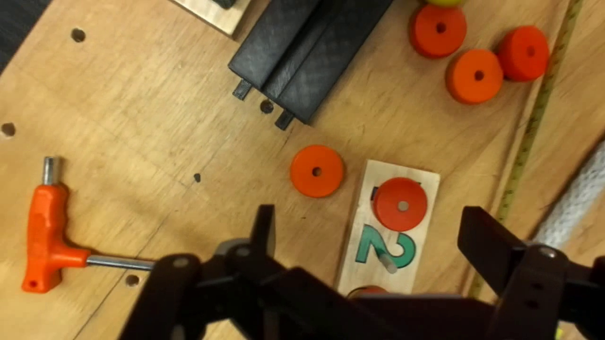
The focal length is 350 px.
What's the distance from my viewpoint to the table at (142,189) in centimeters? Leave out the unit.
24.4

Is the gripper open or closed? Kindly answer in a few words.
The gripper is open.

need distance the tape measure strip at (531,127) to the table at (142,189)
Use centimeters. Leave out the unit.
27.0

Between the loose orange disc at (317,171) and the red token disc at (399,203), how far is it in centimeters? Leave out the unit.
5.9

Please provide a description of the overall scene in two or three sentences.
The image shows a wooden work surface with several red and orange discs, a black rectangular object and a tool with an orange handle. A pale wooden block bearing a green numeral 2 holds a red disc. The dark fingers of a gripper are visible along the lower edge.

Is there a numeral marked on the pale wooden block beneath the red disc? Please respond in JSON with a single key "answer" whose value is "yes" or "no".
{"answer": "yes"}

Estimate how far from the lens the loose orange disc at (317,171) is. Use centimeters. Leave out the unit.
24.3

